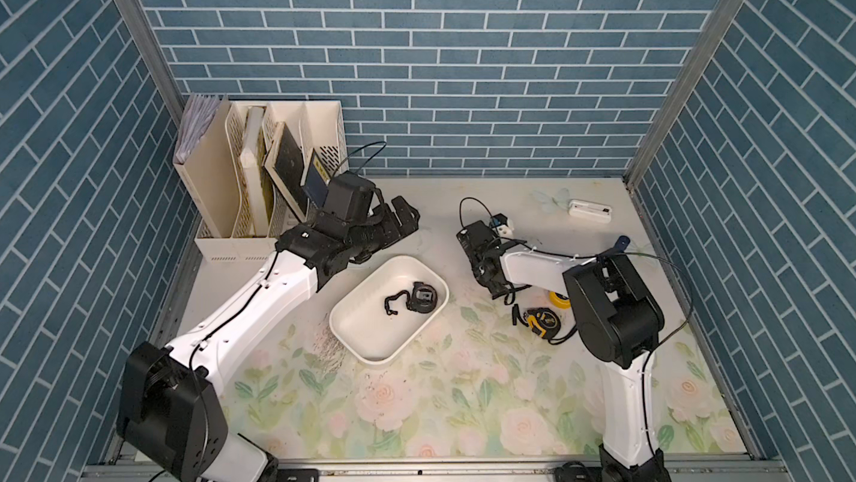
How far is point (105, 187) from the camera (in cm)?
82.9
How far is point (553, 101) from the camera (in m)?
1.082
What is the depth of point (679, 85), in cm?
102.8
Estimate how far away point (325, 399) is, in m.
0.859
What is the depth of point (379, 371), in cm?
88.6
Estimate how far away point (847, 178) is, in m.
0.667
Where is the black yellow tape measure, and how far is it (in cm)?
(543, 321), 92.4 cm
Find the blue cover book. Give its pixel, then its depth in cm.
(317, 179), 106.1 cm
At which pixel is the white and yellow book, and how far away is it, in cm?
(255, 161), 89.9 cm
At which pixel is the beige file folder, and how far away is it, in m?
(203, 158), 0.878 m
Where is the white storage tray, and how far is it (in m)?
(382, 315), 0.964 m
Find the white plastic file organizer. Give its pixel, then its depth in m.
(283, 155), 1.011 m
